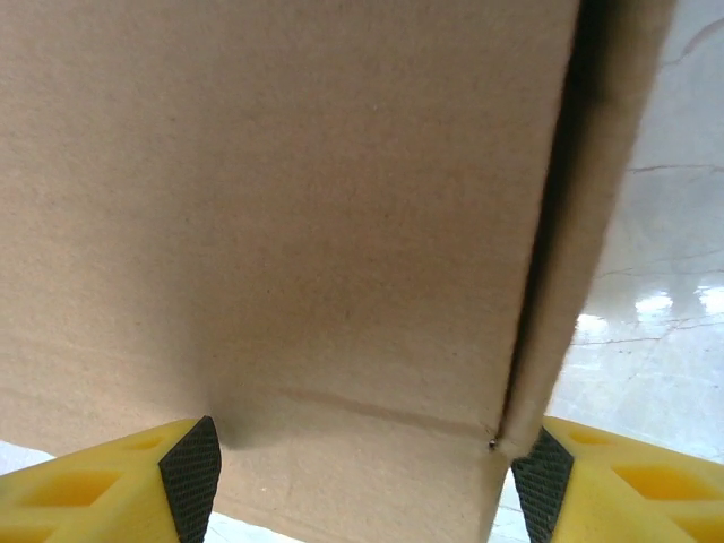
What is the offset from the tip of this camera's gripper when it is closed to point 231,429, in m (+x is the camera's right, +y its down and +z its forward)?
(-0.028, -0.002, 0.001)

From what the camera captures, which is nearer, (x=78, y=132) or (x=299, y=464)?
(x=78, y=132)

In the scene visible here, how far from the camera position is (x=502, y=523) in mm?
152

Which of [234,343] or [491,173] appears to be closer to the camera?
[491,173]

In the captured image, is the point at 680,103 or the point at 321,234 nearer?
the point at 321,234

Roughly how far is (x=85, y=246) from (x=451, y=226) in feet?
0.220

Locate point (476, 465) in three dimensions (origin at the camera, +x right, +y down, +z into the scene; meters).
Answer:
(0.022, 0.035, 0.080)

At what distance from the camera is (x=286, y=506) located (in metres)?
0.102

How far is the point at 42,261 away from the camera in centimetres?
8.8

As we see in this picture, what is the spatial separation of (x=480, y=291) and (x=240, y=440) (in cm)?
6.2

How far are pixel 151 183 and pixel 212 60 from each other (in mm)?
23

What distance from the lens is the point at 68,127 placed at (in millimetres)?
71

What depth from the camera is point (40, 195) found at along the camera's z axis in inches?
3.15

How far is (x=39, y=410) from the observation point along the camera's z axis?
11.4 cm

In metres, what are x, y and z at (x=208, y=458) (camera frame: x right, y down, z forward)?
(-0.030, 0.037, 0.088)

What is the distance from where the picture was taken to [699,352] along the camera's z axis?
107 millimetres

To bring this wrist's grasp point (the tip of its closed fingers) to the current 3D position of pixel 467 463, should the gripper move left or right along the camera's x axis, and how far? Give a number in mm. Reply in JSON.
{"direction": "right", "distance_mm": 19}

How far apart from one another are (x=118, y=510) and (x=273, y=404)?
0.033 meters

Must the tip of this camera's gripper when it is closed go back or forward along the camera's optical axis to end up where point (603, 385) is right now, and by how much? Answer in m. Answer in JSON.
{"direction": "forward", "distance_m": 0.026}

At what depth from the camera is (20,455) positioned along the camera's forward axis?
25.1 centimetres

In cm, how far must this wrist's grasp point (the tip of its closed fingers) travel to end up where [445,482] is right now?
1.8

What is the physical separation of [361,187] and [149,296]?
4.8 cm

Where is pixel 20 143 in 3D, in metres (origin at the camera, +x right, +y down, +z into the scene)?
(-0.058, -0.022, 0.076)

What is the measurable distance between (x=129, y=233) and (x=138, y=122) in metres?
0.020

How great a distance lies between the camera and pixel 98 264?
8.4cm
